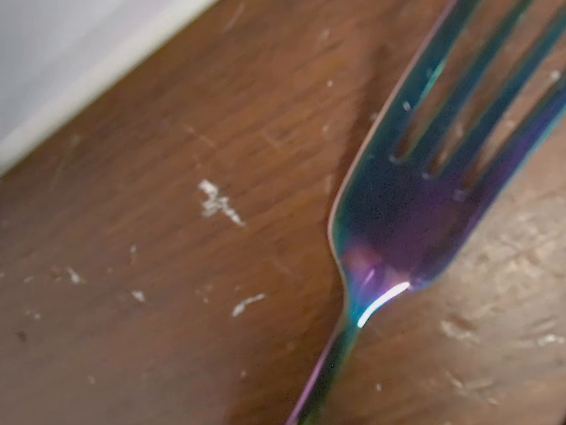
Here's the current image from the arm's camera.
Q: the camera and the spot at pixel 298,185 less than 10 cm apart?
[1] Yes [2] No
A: [1] Yes
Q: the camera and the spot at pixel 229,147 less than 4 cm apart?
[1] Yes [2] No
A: [2] No
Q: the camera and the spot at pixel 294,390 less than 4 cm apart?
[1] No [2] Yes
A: [1] No
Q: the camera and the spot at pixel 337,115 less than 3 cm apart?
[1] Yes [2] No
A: [2] No
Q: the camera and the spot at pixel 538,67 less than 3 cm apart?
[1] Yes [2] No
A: [2] No
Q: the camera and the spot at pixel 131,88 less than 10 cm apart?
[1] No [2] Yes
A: [2] Yes
